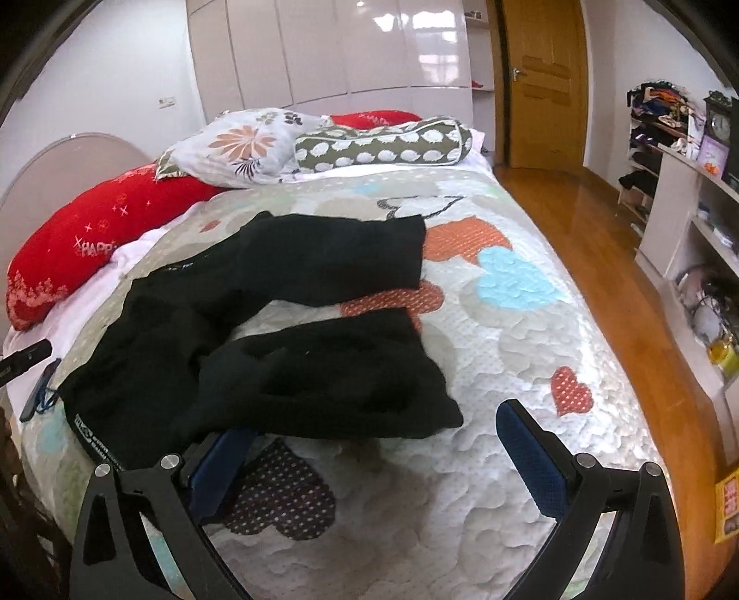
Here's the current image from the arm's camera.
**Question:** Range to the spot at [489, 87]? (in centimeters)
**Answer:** 166.1

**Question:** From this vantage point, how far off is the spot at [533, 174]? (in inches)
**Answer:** 77.5

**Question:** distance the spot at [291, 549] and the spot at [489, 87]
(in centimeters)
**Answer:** 277.0

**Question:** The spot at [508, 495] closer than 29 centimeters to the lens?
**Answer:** Yep.

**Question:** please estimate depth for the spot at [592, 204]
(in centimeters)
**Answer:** 155.3

